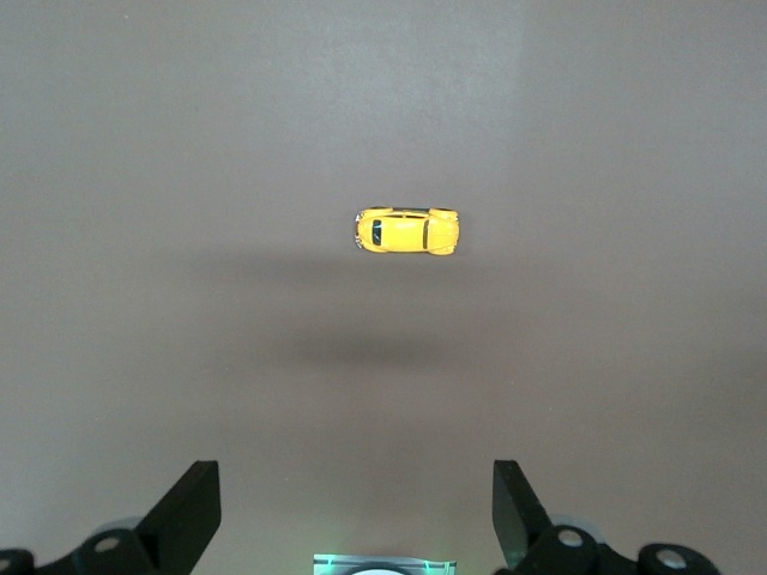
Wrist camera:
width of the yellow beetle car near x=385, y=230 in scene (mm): 46
